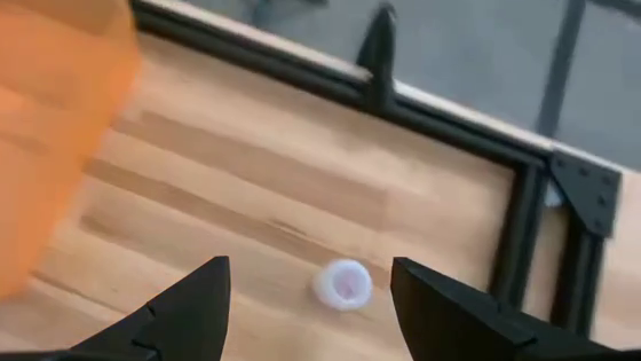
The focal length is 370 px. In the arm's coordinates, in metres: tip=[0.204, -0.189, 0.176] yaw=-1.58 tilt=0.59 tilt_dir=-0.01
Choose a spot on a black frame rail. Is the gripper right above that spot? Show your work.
Black frame rail: pixel (586, 181)
Spot straight below the gripper: (292, 286)
Gap right in the picture ≈ 0.243 m
Gap up in the picture ≈ 0.086 m
Picture right, in the arm's axes = (cos(yaw), sin(yaw)) = (cos(-1.58), sin(-1.58)) = (-0.009, -1.000)
Picture up, in the arm's axes = (-sin(yaw), cos(yaw)) = (1.000, -0.009)
Move = gap right × picture right + gap up × picture up = 0.243 × (-0.009, -1.000) + 0.086 × (1.000, -0.009) = (0.084, -0.244) m
Target = tip + move = (0.204, -0.189) + (0.084, -0.244) = (0.288, -0.433) m
Length of the move = √(0.084² + (-0.244)²) = 0.258 m
Lined up (within 0.02 m)? 0.258 ≥ 0.02, so no
